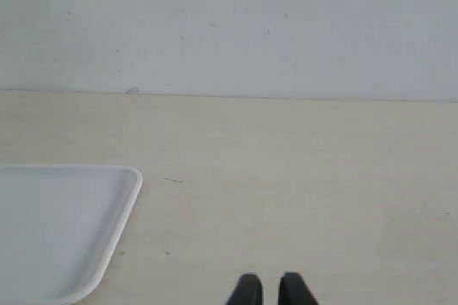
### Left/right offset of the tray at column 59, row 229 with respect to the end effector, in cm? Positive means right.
-19.8

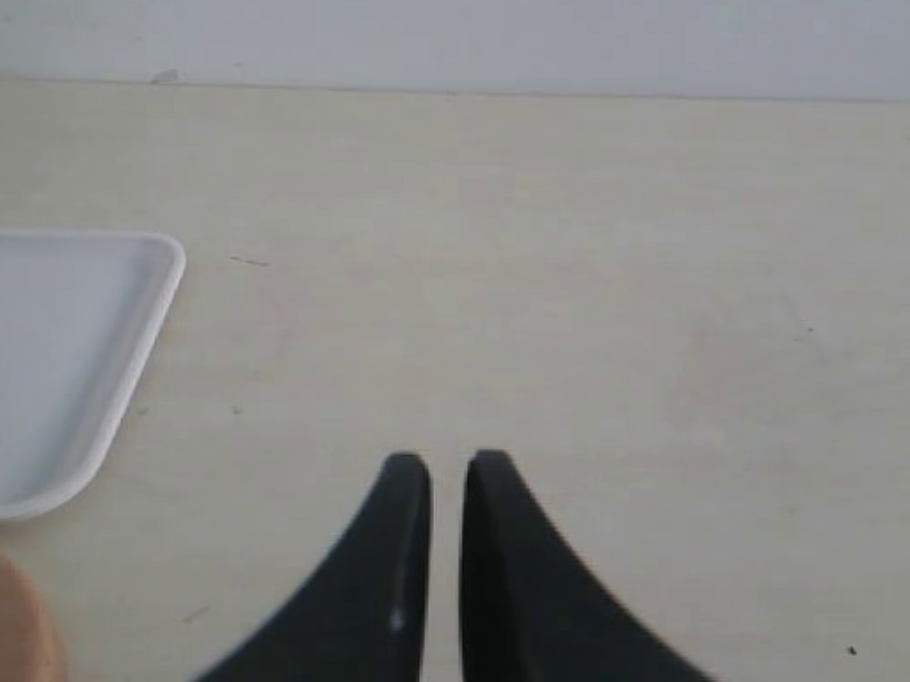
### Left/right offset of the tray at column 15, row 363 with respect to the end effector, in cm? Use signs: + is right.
-19.7

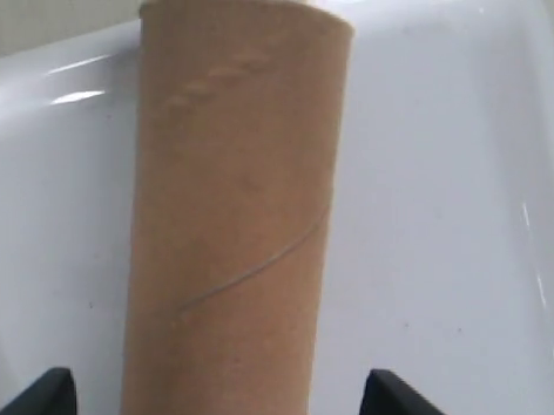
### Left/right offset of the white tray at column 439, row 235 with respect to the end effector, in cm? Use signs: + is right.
6.6

